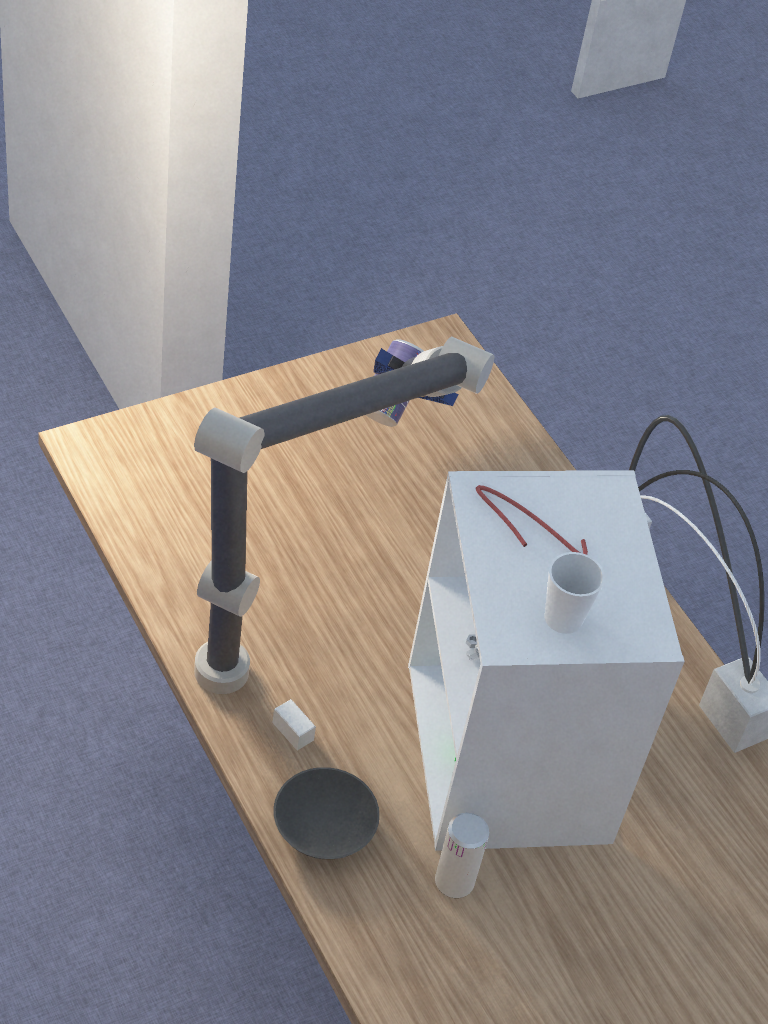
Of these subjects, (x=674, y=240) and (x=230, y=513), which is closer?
(x=230, y=513)

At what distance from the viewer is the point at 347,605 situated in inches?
108.77

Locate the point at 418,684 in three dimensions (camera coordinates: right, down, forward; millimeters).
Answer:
(49, 247, 2671)

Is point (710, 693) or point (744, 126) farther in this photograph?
point (744, 126)

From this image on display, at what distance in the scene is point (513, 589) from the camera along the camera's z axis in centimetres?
227.5

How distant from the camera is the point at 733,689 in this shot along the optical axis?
2.62m

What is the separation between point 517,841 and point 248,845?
99.6cm

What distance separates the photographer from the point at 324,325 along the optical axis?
432.3 cm

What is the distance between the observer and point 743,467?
13.691 feet

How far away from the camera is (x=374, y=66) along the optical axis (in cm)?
501.1

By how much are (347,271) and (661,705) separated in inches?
92.36

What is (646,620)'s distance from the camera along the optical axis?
2.27 meters

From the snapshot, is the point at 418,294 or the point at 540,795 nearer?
the point at 540,795

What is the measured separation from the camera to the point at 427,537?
9.410 feet

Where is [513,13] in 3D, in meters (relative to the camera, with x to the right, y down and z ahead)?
(0.365, -1.404, 5.251)

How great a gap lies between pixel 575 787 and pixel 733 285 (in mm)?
2425

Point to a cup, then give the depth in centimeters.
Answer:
(572, 590), 224.9 centimeters

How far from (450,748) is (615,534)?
17.35 inches
